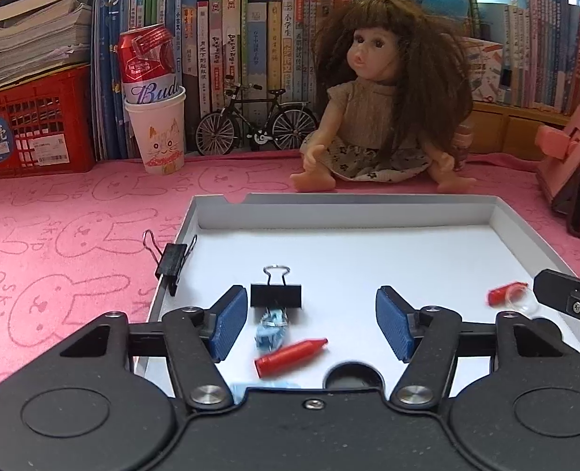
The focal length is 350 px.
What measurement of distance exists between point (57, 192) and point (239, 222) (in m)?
0.269

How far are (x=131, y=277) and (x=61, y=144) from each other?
294mm

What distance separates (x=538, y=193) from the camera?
404 millimetres

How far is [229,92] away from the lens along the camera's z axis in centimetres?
45.1

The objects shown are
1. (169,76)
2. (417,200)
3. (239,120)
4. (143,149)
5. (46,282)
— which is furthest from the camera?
(239,120)

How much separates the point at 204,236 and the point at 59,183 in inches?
10.67

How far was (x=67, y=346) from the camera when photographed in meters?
0.075

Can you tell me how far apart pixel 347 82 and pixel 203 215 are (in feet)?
0.773

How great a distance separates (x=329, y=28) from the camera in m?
0.371

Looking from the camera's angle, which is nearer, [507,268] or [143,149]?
[507,268]

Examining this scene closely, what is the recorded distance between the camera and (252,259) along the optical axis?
0.284 meters

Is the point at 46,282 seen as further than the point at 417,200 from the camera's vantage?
No

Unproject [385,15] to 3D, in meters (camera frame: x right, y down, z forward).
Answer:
(0.097, -0.229, 0.306)

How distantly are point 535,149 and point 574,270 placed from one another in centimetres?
29.8

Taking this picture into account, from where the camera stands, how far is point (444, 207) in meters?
0.320

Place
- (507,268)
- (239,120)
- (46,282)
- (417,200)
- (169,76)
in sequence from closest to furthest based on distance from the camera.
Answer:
(46,282) < (507,268) < (417,200) < (169,76) < (239,120)

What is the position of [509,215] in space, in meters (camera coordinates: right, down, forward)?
(0.215, -0.016, 0.298)

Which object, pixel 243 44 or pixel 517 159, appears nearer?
pixel 243 44

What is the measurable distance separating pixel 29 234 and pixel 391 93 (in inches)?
17.04

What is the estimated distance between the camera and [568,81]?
465 millimetres

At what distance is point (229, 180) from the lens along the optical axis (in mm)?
414

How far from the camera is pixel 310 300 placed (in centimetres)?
24.8

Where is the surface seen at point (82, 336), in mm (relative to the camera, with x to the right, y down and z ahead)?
(-57, 28, 81)
